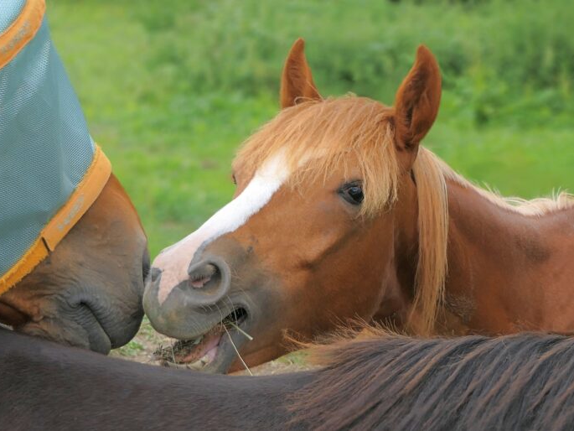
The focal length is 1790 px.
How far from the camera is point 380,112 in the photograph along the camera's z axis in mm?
5864

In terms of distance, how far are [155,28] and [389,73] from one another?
23.1ft

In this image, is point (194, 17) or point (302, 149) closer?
point (302, 149)

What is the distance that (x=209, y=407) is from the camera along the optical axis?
367cm

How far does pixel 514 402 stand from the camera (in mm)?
3438

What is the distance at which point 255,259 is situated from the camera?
5.32m

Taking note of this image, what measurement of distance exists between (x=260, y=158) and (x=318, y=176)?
295mm

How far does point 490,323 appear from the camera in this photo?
20.3 ft

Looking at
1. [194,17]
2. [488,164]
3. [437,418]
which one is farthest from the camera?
[194,17]

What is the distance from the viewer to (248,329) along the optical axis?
5.34 m

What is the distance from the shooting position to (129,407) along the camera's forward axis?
12.1 feet

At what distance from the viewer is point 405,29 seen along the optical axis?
20.5m

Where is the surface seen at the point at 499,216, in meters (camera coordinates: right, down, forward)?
(0.75, 0.00, 6.33)

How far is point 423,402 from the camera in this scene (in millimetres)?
3498

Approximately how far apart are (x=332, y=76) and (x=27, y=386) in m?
15.5

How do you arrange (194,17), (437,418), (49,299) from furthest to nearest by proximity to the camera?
1. (194,17)
2. (49,299)
3. (437,418)

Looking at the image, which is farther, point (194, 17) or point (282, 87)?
point (194, 17)

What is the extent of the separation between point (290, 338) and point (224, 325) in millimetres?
197

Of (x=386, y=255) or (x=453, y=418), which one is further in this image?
(x=386, y=255)

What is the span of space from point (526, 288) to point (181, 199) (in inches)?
335

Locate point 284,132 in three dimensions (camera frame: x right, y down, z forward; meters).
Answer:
(-0.01, -0.27, 5.78)

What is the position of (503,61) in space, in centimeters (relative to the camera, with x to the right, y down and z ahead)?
(232, -165, 1921)

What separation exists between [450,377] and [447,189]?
2.62 meters
